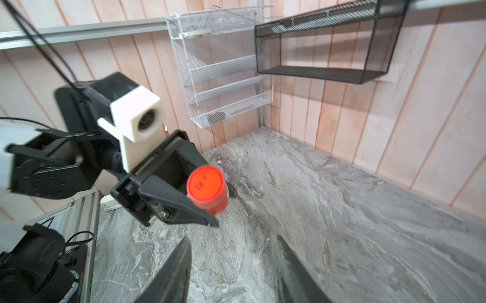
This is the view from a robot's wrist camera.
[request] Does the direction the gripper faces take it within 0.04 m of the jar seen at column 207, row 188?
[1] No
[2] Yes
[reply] 2
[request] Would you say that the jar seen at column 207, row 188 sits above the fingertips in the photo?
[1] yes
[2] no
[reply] 1
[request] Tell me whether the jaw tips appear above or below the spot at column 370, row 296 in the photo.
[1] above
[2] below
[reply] 1
